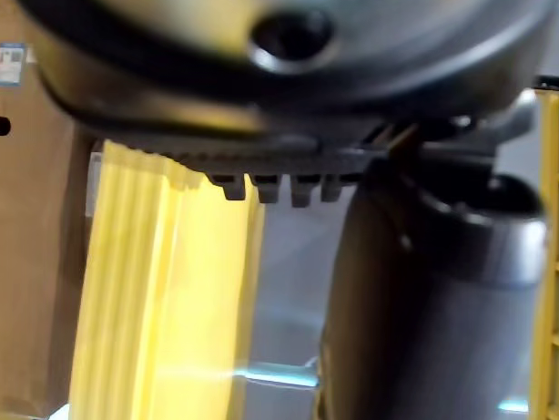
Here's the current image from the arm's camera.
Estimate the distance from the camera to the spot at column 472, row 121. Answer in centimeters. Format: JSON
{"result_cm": 5.1}
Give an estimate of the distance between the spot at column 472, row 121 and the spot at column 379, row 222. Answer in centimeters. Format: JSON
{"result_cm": 2.5}
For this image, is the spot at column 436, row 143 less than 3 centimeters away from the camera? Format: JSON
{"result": false}
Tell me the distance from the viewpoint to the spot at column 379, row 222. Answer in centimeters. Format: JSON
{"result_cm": 5.4}
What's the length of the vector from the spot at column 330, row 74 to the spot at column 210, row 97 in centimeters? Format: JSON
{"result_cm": 2.1}
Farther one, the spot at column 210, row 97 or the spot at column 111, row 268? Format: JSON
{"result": "spot at column 111, row 268"}
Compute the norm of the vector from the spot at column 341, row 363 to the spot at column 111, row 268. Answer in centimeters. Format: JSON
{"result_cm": 14.9}
